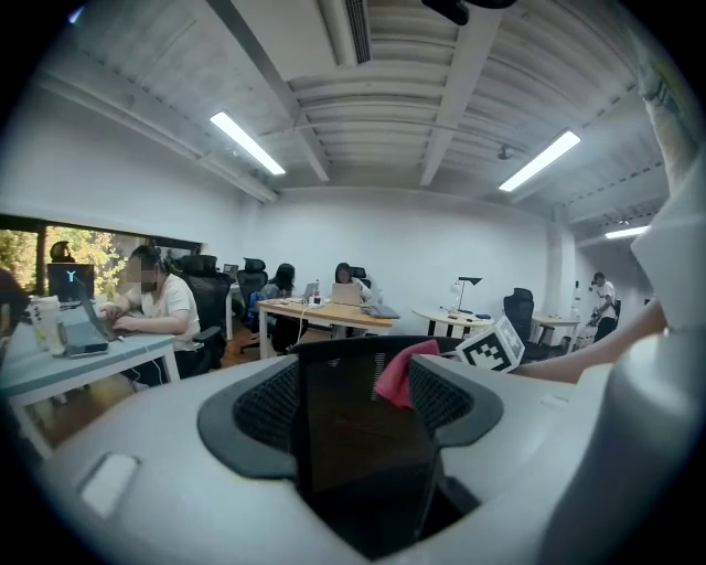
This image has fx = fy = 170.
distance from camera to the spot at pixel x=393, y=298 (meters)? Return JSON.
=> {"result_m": 2.58}
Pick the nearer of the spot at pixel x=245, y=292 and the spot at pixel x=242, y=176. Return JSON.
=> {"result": "spot at pixel x=245, y=292"}
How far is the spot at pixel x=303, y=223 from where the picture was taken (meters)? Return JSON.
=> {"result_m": 2.77}
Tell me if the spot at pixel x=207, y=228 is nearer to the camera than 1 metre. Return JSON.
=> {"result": false}
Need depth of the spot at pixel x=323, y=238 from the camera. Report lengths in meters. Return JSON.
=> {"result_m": 2.72}
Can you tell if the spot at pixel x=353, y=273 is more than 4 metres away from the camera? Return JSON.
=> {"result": false}
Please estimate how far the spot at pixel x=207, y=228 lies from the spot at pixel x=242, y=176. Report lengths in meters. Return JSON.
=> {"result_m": 1.08}
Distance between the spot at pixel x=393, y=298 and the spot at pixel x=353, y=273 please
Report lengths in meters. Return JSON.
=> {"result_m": 0.74}
